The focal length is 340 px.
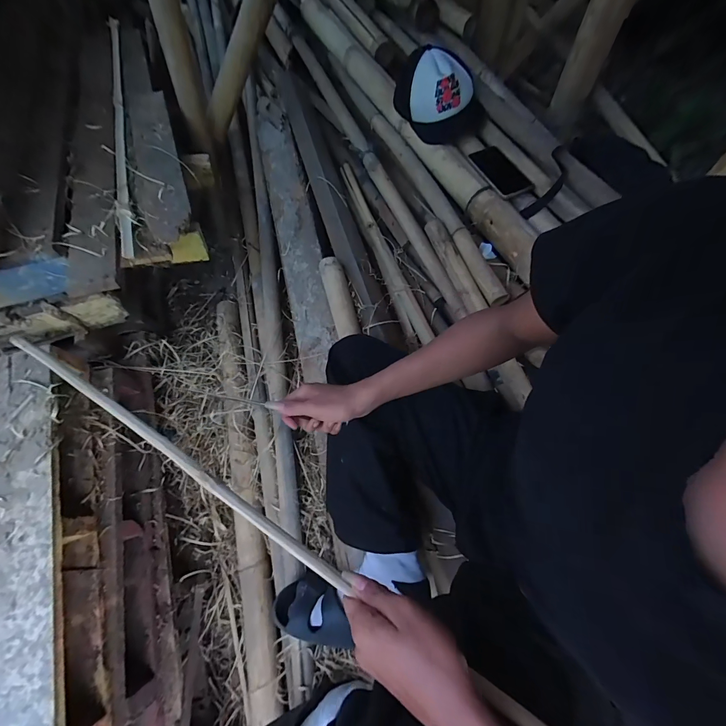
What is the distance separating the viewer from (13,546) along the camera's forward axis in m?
0.531

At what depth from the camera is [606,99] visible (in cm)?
74.0

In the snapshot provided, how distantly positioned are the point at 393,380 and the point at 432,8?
107.9 centimetres

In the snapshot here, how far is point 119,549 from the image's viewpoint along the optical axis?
2.112 feet

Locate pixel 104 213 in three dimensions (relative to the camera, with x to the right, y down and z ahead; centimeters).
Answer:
(-48.9, -28.2, 64.1)

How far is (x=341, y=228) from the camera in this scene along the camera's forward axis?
814mm

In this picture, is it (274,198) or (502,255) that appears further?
(274,198)

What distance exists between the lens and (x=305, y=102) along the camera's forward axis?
3.846 ft

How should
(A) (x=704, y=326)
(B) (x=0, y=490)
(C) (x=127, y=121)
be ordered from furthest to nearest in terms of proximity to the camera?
1. (C) (x=127, y=121)
2. (B) (x=0, y=490)
3. (A) (x=704, y=326)

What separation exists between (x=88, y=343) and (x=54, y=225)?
0.299 metres

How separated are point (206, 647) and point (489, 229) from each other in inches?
44.55

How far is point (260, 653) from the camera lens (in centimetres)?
70.0

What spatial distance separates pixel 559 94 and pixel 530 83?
0.704 meters

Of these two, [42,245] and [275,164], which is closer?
[42,245]

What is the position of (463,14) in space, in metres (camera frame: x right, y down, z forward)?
(0.258, -0.892, 0.868)

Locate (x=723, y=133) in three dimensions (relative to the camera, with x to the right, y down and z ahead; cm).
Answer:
(121.1, -77.0, 113.9)

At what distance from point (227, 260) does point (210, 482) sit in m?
0.994

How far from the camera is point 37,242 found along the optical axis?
599mm

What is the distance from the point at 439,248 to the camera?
75.1cm

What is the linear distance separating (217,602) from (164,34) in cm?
131.8

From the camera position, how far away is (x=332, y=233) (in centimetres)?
82.3

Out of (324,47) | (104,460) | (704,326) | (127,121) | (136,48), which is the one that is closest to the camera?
(704,326)

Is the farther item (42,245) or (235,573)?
(235,573)
